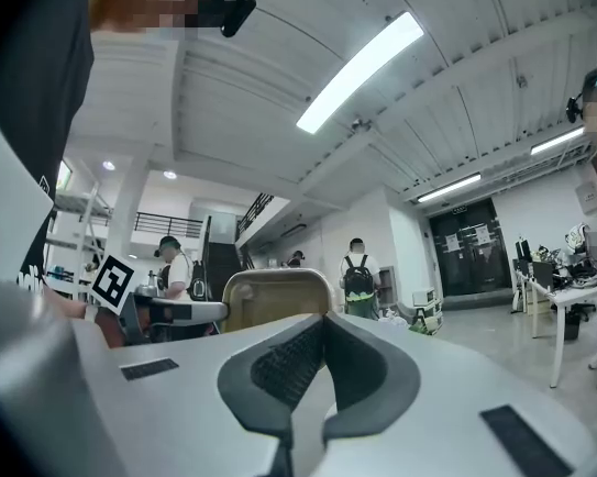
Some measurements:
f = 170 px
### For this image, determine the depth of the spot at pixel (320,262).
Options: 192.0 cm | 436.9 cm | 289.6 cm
436.9 cm

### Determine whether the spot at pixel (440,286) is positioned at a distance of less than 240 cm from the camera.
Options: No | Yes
No

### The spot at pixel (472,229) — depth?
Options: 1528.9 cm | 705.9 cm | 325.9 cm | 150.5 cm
325.9 cm

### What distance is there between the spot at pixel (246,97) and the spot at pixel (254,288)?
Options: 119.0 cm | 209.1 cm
209.1 cm

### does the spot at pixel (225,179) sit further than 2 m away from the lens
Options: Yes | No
Yes

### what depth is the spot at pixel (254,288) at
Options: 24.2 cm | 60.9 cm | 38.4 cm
24.2 cm

